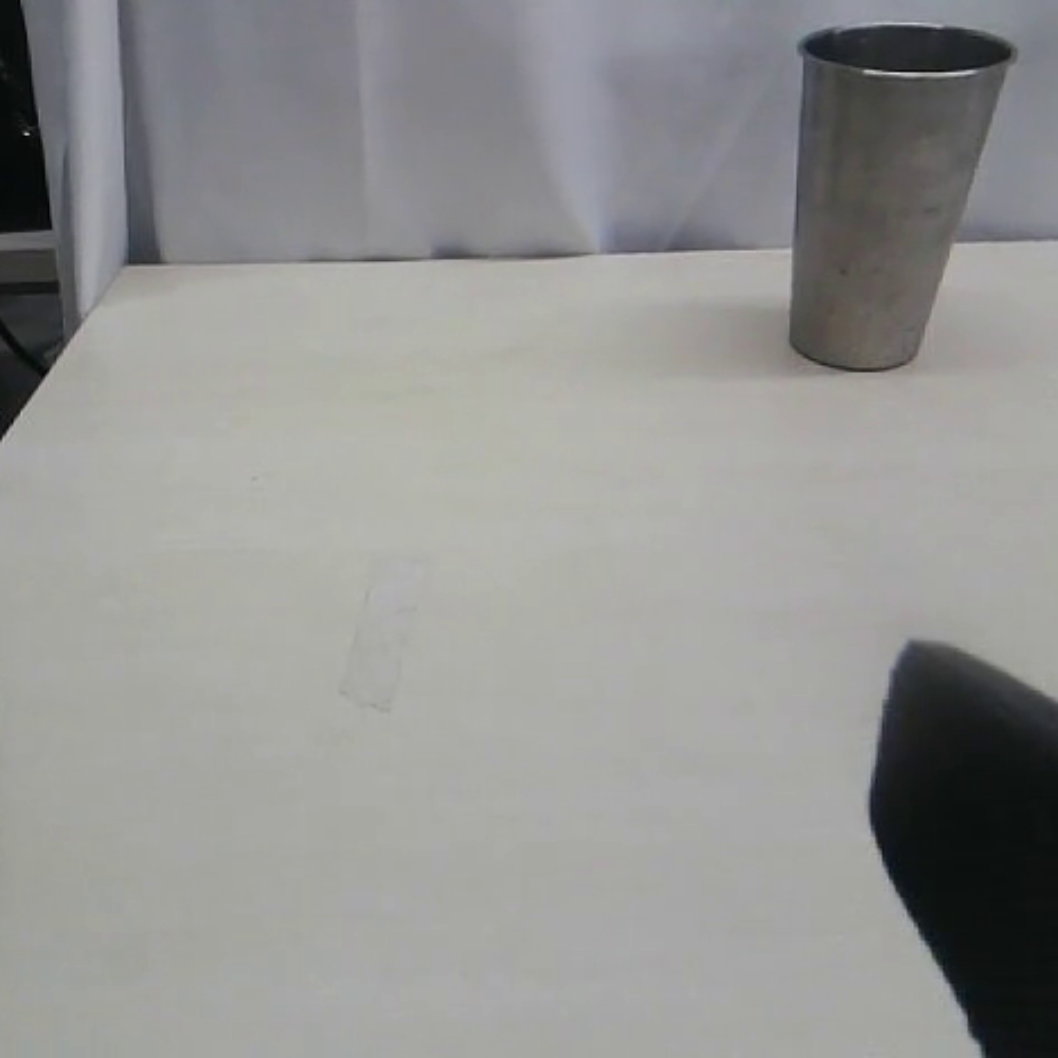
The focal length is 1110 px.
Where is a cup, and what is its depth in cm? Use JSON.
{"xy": [896, 109], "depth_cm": 46.7}
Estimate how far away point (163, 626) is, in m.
0.416
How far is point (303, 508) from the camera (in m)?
0.476
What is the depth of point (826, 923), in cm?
30.1
